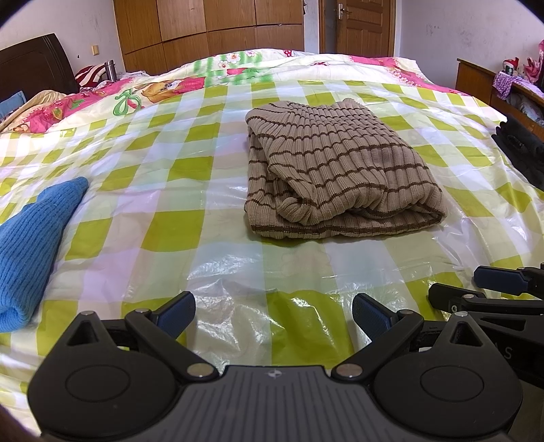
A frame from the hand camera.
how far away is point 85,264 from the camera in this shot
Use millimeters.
Approximately 198 millimeters
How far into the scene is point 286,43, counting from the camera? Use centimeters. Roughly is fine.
Approximately 177 centimeters
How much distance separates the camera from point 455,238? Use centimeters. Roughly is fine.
Approximately 20 centimeters
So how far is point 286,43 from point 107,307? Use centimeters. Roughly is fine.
Approximately 239 centimeters
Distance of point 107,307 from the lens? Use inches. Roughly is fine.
Approximately 6 inches
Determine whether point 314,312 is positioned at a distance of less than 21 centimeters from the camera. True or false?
True
